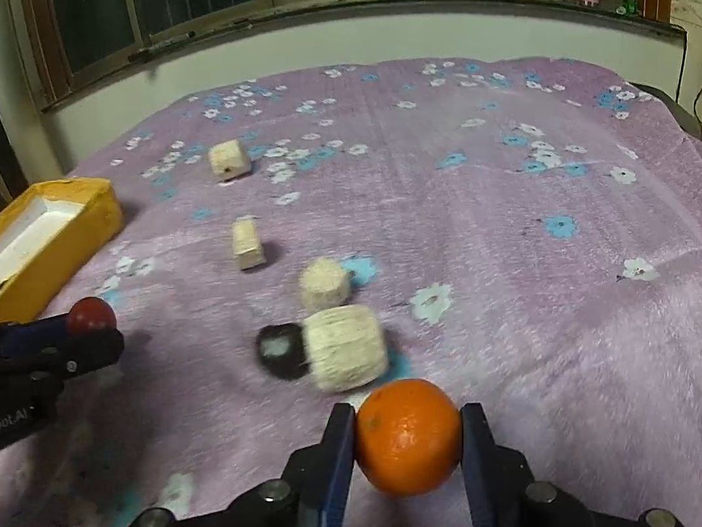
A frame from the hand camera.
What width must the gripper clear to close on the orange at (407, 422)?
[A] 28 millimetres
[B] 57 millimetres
[A] 28 millimetres
